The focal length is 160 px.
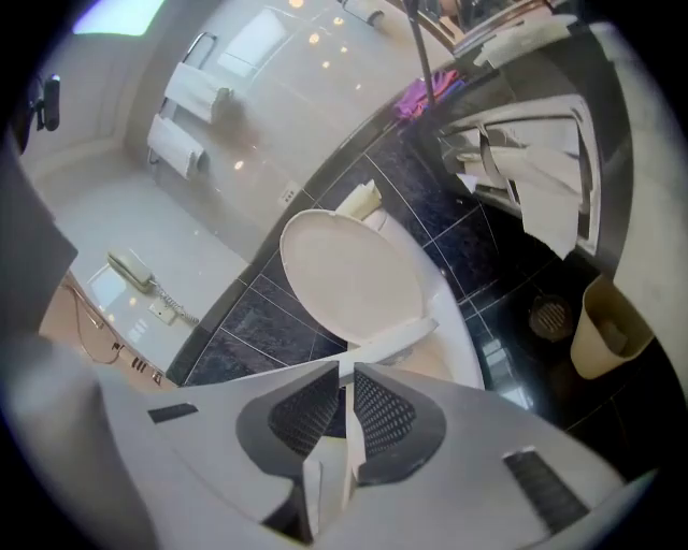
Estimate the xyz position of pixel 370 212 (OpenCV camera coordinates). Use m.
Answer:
(0.073, -0.201, 0.461)

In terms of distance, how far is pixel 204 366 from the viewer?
0.39m

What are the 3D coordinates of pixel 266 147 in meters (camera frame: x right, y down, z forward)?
(-0.271, -0.451, 0.433)

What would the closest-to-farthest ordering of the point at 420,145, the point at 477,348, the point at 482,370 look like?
the point at 420,145, the point at 482,370, the point at 477,348

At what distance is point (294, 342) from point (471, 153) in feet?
2.78

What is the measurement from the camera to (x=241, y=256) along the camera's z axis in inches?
28.23

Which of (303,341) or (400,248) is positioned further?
(303,341)

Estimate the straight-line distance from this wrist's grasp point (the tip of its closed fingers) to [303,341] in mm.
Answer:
713

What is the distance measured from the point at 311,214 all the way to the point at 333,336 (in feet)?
2.36

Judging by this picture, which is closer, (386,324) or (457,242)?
(386,324)

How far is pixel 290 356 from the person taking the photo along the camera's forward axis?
650 millimetres

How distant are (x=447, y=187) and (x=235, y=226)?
83.1 cm

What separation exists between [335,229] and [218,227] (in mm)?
621

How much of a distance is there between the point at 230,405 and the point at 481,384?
1.410ft

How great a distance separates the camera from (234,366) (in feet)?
1.52

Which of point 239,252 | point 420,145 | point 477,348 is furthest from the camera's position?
point 239,252

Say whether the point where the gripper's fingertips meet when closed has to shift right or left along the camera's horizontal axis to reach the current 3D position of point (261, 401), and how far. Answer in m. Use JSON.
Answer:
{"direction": "left", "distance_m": 0.026}

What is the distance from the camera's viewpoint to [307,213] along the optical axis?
0.39 metres

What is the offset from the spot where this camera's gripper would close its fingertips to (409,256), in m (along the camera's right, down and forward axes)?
(0.171, -0.114, 0.298)

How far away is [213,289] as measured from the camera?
1.790ft

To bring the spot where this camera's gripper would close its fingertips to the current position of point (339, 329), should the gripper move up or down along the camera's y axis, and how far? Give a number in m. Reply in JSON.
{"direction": "down", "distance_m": 0.118}

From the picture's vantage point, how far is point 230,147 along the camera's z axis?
422mm

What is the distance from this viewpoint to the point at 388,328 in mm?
490

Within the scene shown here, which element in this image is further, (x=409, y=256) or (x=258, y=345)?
(x=258, y=345)

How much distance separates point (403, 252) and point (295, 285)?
1.105 feet

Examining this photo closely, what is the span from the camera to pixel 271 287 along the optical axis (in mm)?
778

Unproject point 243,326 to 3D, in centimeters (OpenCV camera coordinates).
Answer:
(-40.4, 18.4, 57.0)
